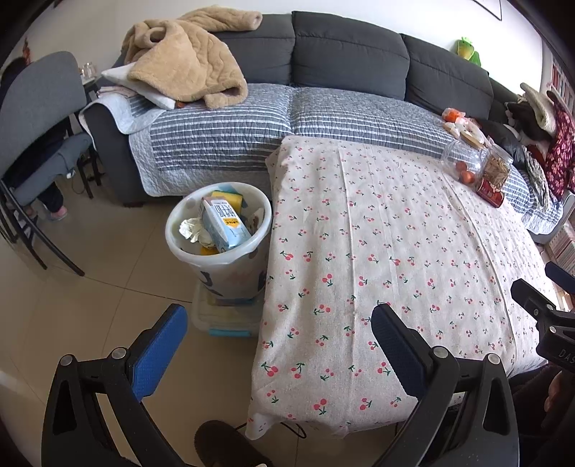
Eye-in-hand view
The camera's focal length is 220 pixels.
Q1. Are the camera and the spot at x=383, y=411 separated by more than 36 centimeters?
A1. No

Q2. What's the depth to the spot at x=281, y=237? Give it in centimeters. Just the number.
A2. 30.9

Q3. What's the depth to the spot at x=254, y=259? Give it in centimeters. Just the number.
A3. 33.1

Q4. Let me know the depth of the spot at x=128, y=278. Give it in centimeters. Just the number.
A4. 58.5

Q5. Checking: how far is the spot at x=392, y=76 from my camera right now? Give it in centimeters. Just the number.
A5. 71.8

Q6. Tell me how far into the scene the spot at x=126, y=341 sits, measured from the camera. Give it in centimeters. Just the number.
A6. 45.6

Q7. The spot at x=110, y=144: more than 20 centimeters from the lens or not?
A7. Yes

